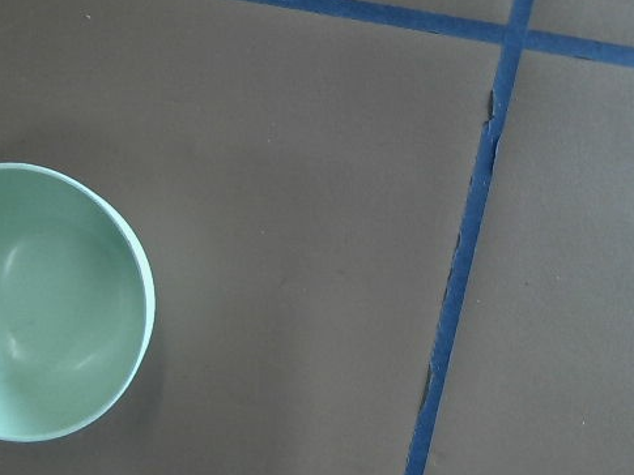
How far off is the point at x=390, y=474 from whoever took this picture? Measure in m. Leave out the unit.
0.329

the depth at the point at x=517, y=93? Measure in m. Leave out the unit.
0.321

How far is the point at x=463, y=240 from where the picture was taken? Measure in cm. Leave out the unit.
32.4

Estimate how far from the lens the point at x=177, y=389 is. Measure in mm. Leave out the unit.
335

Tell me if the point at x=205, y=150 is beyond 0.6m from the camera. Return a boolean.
false

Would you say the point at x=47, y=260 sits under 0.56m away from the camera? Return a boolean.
true

